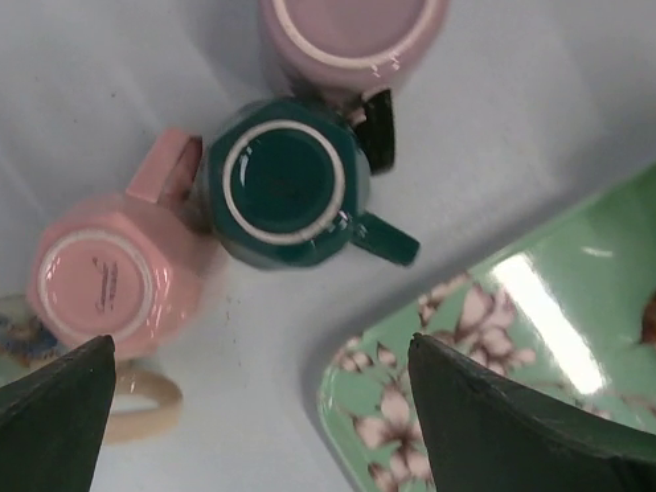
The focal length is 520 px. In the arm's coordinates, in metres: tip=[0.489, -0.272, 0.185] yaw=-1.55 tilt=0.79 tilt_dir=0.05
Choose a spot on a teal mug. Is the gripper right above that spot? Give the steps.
Teal mug: pixel (277, 184)
Going straight down, the gripper lands at: (275, 290)
Offset right in the image ≈ 0.004 m
Offset up in the image ≈ 0.053 m
Image right, in the arm's axes = (cos(yaw), sin(yaw)) = (cos(-1.55), sin(-1.55)) = (0.021, -1.000)
Image up, in the arm's axes = (-sin(yaw), cos(yaw)) = (1.000, 0.021)
Move = offset right · image right + offset up · image up = 0.004 · (0.021, -1.000) + 0.053 · (1.000, 0.021) = (0.053, -0.003) m
Target = tip + move = (0.489, -0.272) + (0.053, -0.003) = (0.542, -0.275) m
Distance to move = √(0.053² + (-0.003)²) = 0.053 m
Lined up (within 0.02 m)? 0.053 ≥ 0.02, so no
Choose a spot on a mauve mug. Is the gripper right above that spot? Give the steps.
Mauve mug: pixel (356, 20)
Going straight down, the gripper lands at: (275, 290)
Offset right in the image ≈ 0.038 m
Offset up in the image ≈ 0.123 m
Image right, in the arm's axes = (cos(yaw), sin(yaw)) = (cos(-1.55), sin(-1.55)) = (0.021, -1.000)
Image up, in the arm's axes = (-sin(yaw), cos(yaw)) = (1.000, 0.021)
Move = offset right · image right + offset up · image up = 0.038 · (0.021, -1.000) + 0.123 · (1.000, 0.021) = (0.124, -0.035) m
Target = tip + move = (0.489, -0.272) + (0.124, -0.035) = (0.613, -0.307) m
Distance to move = √(0.124² + (-0.035)²) = 0.129 m
Lined up (within 0.02 m)? 0.129 ≥ 0.02, so no
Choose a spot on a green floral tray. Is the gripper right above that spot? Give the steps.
Green floral tray: pixel (505, 340)
Going straight down, the gripper lands at: (275, 290)
Offset right in the image ≈ 0.139 m
Offset up in the image ≈ -0.031 m
Image right, in the arm's axes = (cos(yaw), sin(yaw)) = (cos(-1.55), sin(-1.55)) = (0.021, -1.000)
Image up, in the arm's axes = (-sin(yaw), cos(yaw)) = (1.000, 0.021)
Move = offset right · image right + offset up · image up = 0.139 · (0.021, -1.000) + (-0.031) · (1.000, 0.021) = (-0.028, -0.140) m
Target = tip + move = (0.489, -0.272) + (-0.028, -0.140) = (0.461, -0.412) m
Distance to move = √((-0.028)² + (-0.140)²) = 0.143 m
Lined up (within 0.02 m)? 0.143 ≥ 0.02, so no
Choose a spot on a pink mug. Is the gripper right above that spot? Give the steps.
Pink mug: pixel (105, 283)
Going straight down, the gripper lands at: (275, 290)
Offset right in the image ≈ -0.067 m
Offset up in the image ≈ 0.014 m
Image right, in the arm's axes = (cos(yaw), sin(yaw)) = (cos(-1.55), sin(-1.55)) = (0.021, -1.000)
Image up, in the arm's axes = (-sin(yaw), cos(yaw)) = (1.000, 0.021)
Move = offset right · image right + offset up · image up = -0.067 · (0.021, -1.000) + 0.014 · (1.000, 0.021) = (0.013, 0.067) m
Target = tip + move = (0.489, -0.272) + (0.013, 0.067) = (0.502, -0.205) m
Distance to move = √(0.013² + 0.067²) = 0.068 m
Lined up (within 0.02 m)? 0.068 ≥ 0.02, so no
